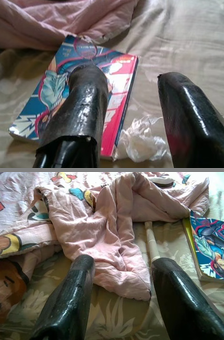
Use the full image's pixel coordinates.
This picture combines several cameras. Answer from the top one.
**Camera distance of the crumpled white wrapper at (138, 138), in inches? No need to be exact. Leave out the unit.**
11

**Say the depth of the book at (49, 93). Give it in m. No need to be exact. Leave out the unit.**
0.32

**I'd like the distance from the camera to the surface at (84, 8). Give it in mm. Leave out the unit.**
425

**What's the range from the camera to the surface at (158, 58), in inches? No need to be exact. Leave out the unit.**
16

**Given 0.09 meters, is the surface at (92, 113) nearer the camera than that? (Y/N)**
Y

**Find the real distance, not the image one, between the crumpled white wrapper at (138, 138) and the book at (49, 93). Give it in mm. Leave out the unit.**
161

